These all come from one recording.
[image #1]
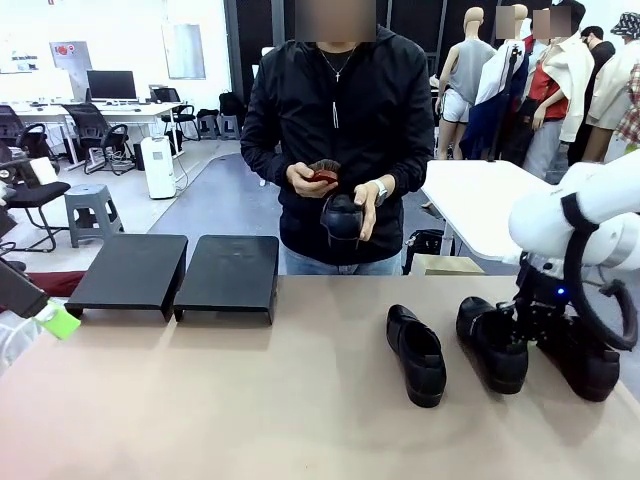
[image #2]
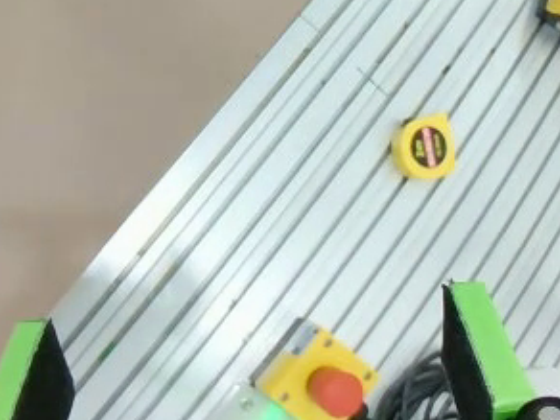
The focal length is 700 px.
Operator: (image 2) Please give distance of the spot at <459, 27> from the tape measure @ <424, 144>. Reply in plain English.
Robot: Close to 0.137 metres.
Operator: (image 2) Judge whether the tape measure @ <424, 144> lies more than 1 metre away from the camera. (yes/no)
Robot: no
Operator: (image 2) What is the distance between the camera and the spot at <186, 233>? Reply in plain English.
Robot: 0.599 metres, roughly.
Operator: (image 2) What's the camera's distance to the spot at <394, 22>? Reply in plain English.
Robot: Around 0.657 metres.
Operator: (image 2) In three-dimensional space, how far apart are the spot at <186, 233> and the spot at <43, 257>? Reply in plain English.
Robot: Roughly 0.187 metres in a straight line.
